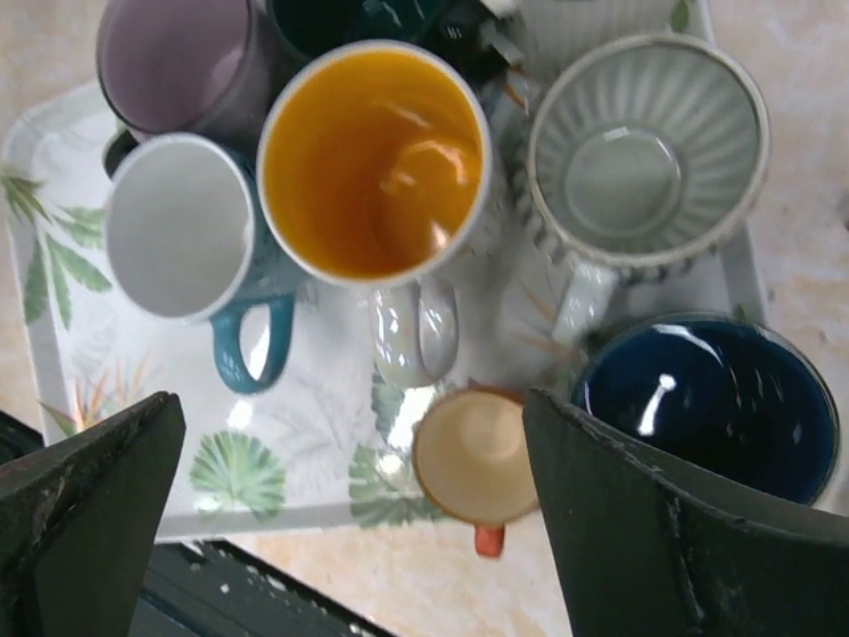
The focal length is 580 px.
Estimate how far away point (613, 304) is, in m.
0.292
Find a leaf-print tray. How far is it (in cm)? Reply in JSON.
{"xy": [295, 458], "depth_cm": 35.5}
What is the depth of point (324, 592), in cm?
36.1
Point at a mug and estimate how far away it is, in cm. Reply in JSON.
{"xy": [200, 266], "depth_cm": 28.2}
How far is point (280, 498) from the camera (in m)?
0.361
